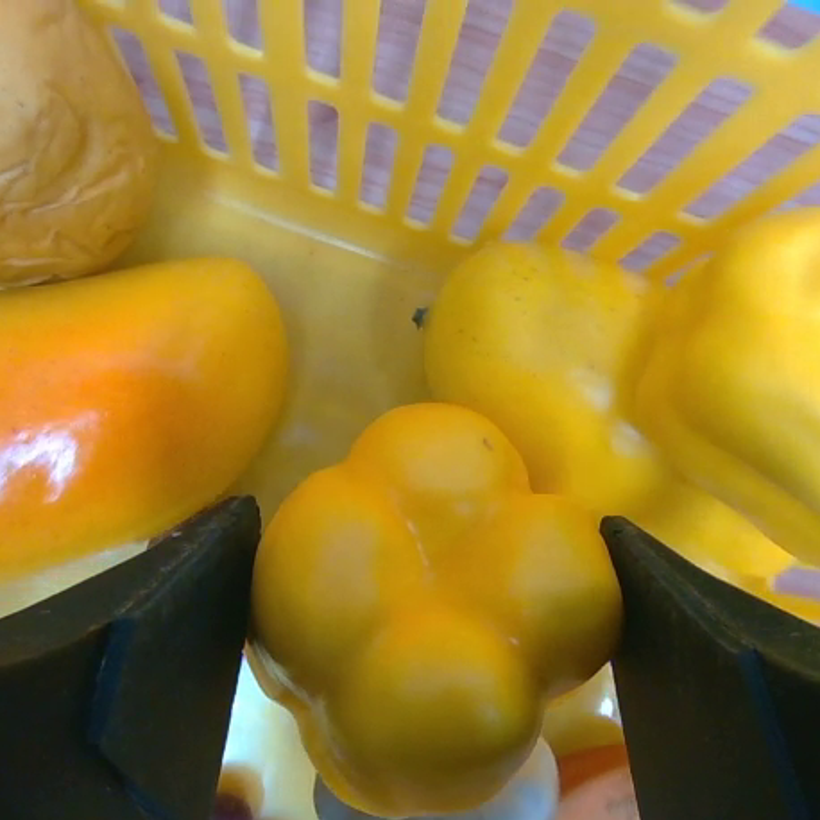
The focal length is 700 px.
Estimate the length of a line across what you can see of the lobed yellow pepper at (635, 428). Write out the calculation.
Real size ≈ 11.7 cm
Edges: (461, 263), (783, 568)
Size in pixels = √((783 - 461)² + (568 - 263)²) = 444 px
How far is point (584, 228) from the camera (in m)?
0.18
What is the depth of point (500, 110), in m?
0.14
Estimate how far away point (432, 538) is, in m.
0.12
